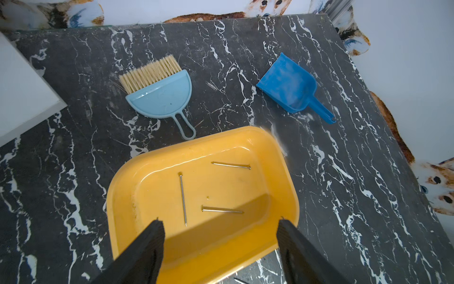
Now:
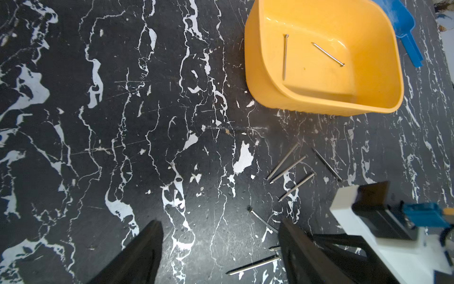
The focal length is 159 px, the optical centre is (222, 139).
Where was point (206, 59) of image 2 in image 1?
[97, 251]
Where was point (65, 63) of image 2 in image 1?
out of view
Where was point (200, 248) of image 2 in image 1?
out of view
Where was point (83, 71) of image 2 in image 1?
out of view
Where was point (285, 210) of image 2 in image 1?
out of view
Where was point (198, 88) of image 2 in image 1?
out of view
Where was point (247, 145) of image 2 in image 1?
out of view
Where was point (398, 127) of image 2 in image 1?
[328, 194]
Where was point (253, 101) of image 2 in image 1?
hidden
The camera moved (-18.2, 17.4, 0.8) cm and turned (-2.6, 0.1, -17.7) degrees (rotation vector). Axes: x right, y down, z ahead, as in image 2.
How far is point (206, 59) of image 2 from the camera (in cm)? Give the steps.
Match in image 1: (97, 251)
Lens distortion: small, but non-square pixels can throw off triangulation
Depth ~ 21.2 cm
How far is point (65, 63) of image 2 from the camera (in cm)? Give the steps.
Match in image 1: out of view, so can't triangulate
Depth ~ 16.2 cm
